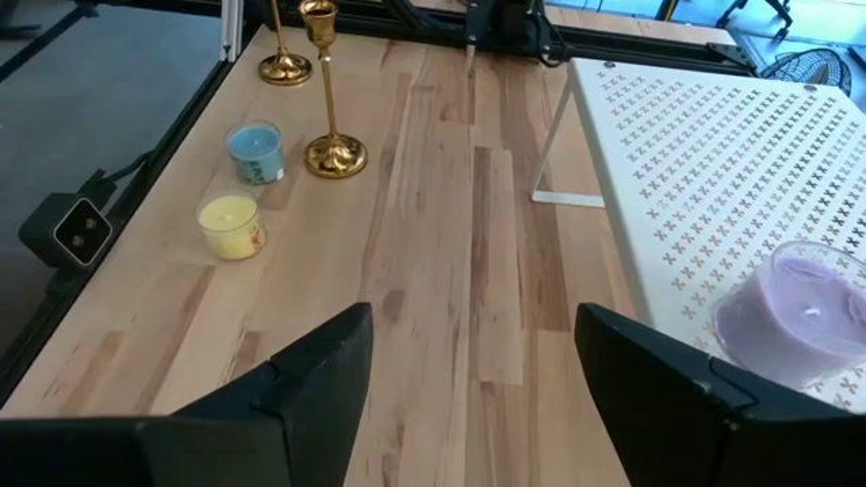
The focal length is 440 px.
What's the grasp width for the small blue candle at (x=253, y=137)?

around 4.5 cm

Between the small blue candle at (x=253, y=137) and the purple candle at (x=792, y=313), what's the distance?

around 43.7 cm

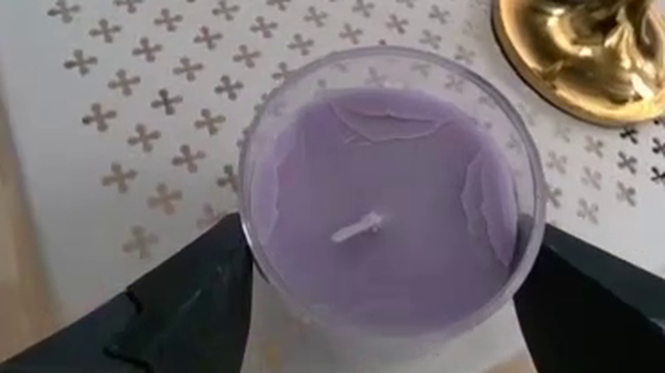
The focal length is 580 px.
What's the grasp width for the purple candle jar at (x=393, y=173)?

around 5.1 cm

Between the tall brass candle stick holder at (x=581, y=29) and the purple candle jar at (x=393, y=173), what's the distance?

around 10.6 cm

